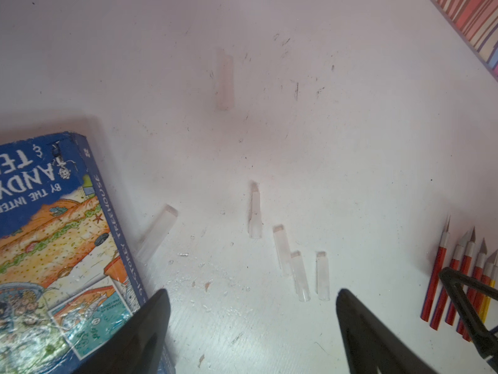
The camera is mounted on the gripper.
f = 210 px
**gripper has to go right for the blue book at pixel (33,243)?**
no

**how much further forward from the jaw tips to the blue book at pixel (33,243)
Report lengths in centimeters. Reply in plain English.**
Moving straight along its axis, the tool tip reaches the level of the blue book at pixel (33,243) after 3.7 cm.

